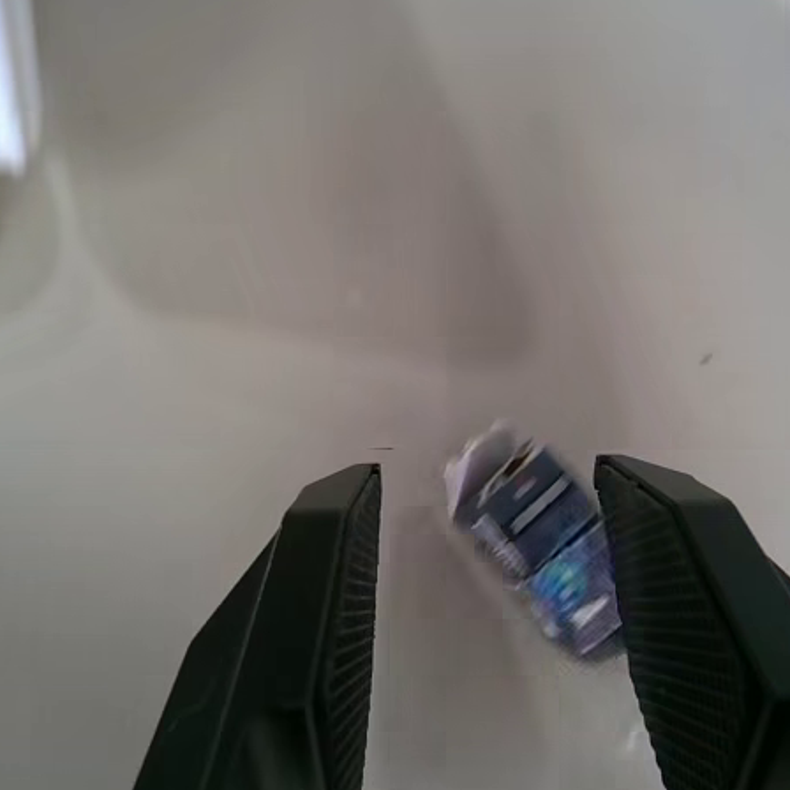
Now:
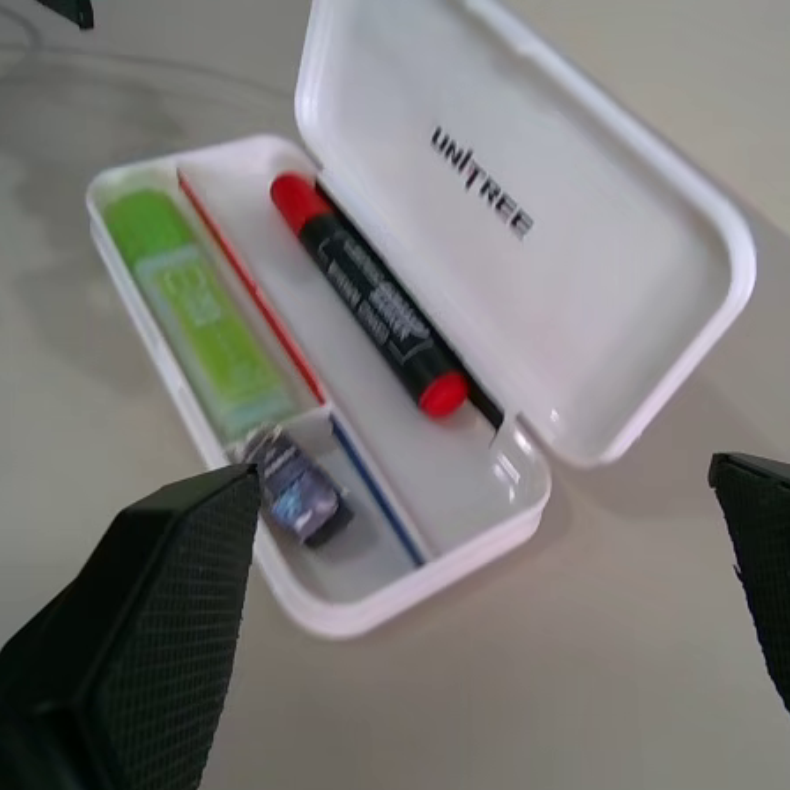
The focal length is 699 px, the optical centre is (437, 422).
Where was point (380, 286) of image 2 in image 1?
out of view
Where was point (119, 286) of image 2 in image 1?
out of view
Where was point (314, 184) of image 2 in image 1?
out of view
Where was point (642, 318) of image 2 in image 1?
out of view
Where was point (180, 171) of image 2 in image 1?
out of view
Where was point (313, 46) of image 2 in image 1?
out of view
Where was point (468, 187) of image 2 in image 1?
out of view
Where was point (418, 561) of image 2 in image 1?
out of view
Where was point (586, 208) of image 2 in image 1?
out of view
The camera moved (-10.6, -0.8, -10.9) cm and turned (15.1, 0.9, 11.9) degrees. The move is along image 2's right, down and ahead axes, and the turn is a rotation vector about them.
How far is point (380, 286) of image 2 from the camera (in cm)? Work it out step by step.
In image 1: out of view, so can't triangulate
Depth by eye: about 23.7 cm
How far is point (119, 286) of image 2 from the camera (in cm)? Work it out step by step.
In image 1: out of view, so can't triangulate
Depth by eye: about 23.7 cm
